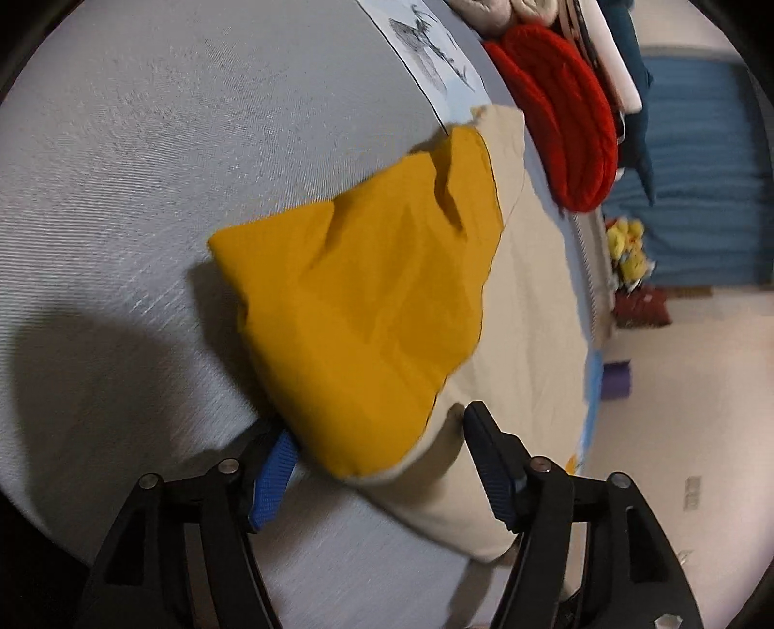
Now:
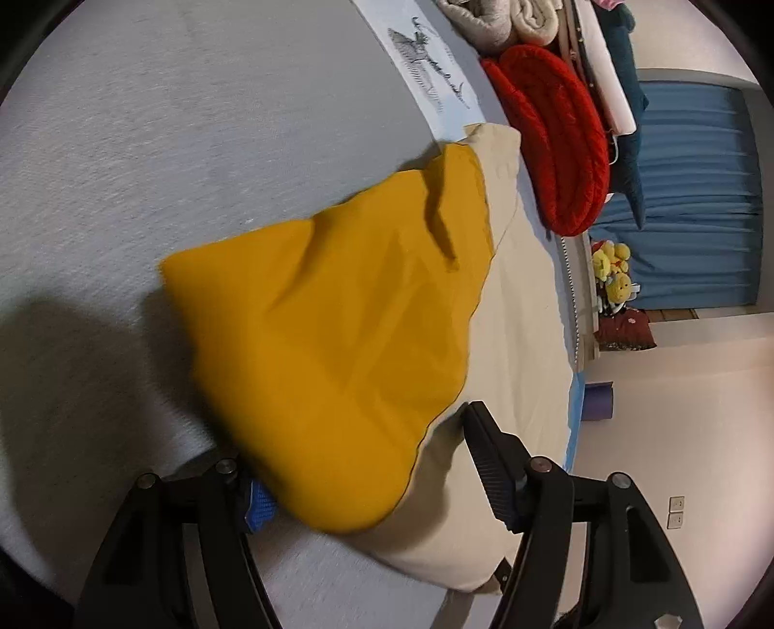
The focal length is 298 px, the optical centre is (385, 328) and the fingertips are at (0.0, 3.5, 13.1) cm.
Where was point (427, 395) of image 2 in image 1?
[443, 350]
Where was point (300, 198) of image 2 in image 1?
[320, 182]
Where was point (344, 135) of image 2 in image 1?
[356, 123]
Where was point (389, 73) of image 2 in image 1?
[392, 61]
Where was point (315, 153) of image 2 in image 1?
[330, 141]
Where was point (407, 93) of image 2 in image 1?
[411, 79]
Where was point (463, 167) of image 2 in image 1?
[470, 147]
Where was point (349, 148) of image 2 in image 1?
[360, 135]
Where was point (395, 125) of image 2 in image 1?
[402, 111]
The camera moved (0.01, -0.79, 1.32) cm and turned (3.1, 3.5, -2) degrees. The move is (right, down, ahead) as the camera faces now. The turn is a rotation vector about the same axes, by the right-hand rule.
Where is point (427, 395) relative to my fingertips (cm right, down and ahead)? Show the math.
Same point in image 1: (443, 350)
Lens distortion: too large to triangulate
Estimated depth ≈ 11.1 cm
Right of the camera = (x - centre x) * depth / focal length = (427 - 385) * 11.1 / 298 = 1.6 cm
Down from the camera = (y - centre y) * depth / focal length = (395 - 328) * 11.1 / 298 = 2.5 cm
Offset = (right, down, depth) - fingertips = (1.6, 2.5, 11.1) - (0.0, 3.5, 13.1) = (1.6, -1.0, -2.0) cm
Would closing now pinch that exact spot? maybe
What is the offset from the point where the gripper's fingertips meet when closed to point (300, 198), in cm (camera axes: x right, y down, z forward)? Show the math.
Same point in image 1: (320, 182)
Lens distortion: too large to triangulate
Estimated depth ≈ 11.4 cm
Right of the camera ≈ -3.6 cm
Down from the camera ≈ -5.5 cm
Offset = (right, down, depth) - fingertips = (-3.6, -5.5, 11.4) - (0.0, 3.5, 13.1) = (-3.6, -9.0, -1.7) cm
Would closing now pinch that exact spot? no
